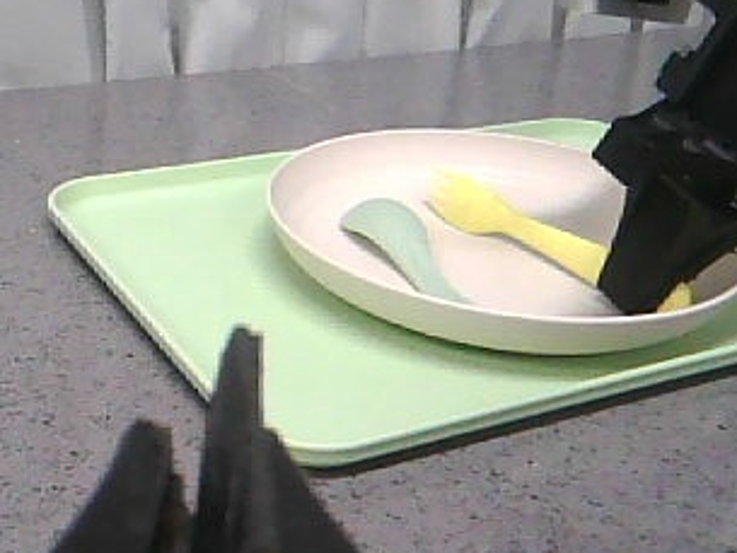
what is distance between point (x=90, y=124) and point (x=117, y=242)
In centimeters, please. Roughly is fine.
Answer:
Around 19 centimetres
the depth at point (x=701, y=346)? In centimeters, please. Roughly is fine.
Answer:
Around 53 centimetres
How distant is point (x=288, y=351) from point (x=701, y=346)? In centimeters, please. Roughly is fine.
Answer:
Around 18 centimetres
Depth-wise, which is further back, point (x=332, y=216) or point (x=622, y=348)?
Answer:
Point (x=332, y=216)
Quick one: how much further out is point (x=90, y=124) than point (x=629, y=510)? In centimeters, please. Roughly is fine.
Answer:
Around 31 centimetres
